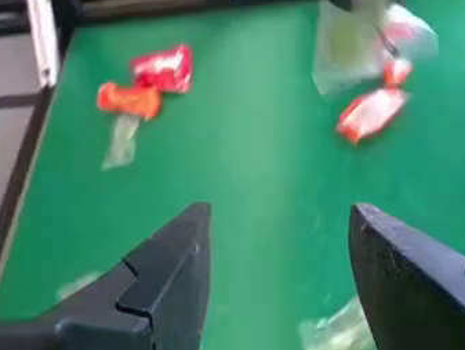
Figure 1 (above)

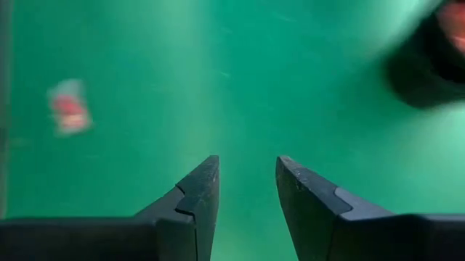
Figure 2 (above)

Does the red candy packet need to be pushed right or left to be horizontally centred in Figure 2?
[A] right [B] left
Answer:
A
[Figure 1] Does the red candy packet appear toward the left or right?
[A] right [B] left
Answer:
A
